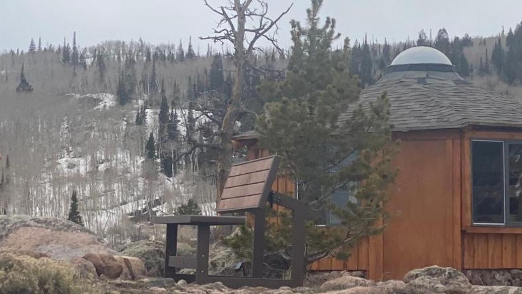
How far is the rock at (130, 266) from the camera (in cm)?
901.6
